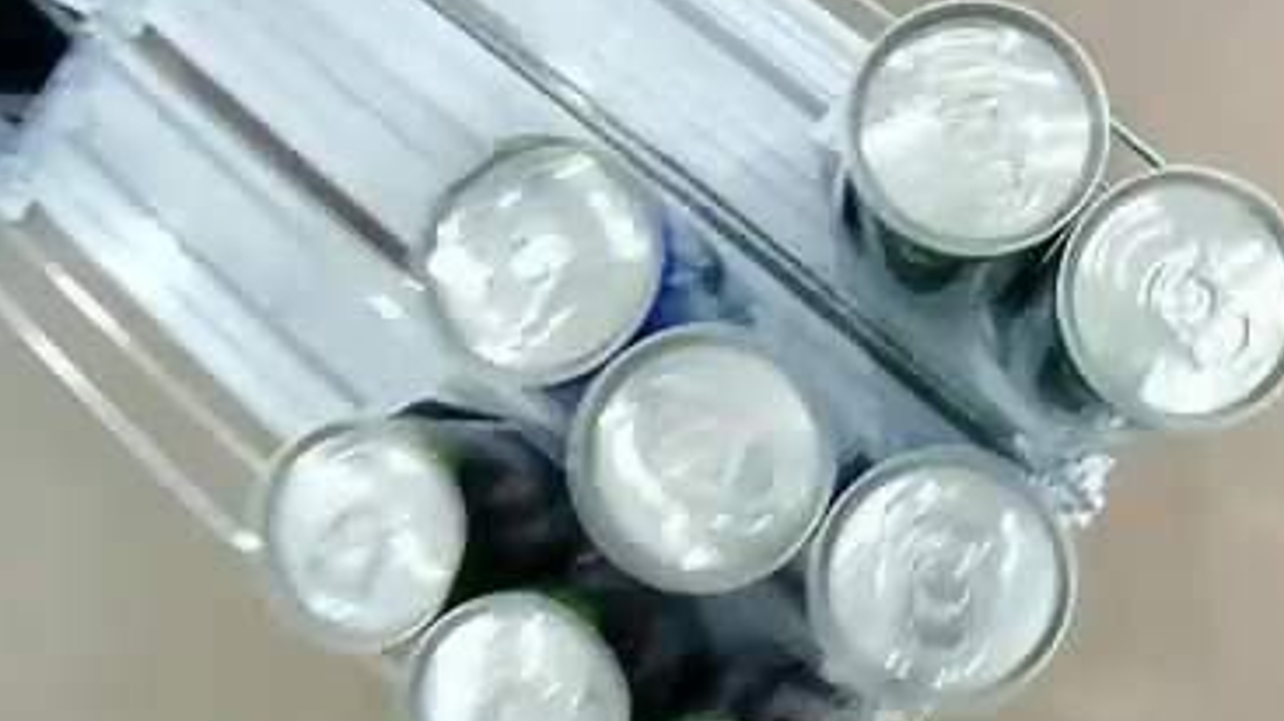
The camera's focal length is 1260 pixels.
the blue beverage can near (554, 260) width estimate	5cm
the blue beverage can near (554, 260) distance from lens	24cm
